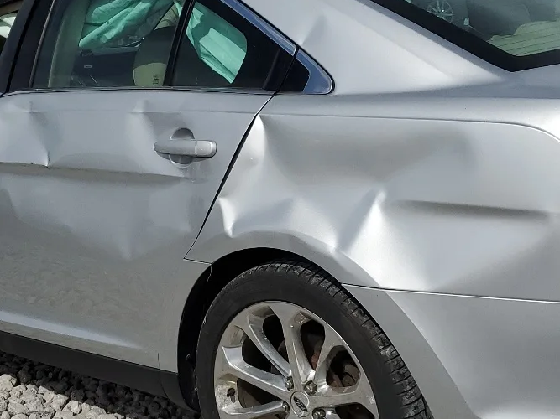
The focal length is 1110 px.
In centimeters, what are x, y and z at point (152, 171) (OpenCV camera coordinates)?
(-35, -11, 309)

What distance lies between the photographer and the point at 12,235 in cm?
358

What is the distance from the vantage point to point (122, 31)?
346 cm

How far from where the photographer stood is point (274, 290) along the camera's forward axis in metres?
2.79

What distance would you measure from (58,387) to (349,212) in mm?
2054

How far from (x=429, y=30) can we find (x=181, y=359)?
1.18m

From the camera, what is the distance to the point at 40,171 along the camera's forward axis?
3442 millimetres

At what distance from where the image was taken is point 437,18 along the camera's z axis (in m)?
2.82

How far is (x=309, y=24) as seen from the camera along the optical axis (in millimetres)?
2901

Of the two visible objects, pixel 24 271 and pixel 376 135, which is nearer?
pixel 376 135

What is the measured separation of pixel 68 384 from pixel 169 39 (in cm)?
163

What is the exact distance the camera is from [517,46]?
276cm

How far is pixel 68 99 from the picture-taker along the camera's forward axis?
344 cm

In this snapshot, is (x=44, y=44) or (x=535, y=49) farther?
(x=44, y=44)

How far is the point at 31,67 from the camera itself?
3.64 m

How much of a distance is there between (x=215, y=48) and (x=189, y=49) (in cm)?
11

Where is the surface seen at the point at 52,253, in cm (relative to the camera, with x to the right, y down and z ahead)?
(-70, 14, 345)

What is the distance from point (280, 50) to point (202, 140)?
1.04 feet

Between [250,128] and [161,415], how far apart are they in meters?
1.49

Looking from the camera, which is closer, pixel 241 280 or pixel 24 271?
pixel 241 280

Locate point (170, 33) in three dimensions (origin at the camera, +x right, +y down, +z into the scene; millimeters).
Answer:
(-320, -518, 3275)

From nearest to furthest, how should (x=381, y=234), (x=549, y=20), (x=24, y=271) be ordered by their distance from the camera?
(x=381, y=234) < (x=549, y=20) < (x=24, y=271)

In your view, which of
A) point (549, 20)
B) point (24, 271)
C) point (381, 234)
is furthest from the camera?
point (24, 271)
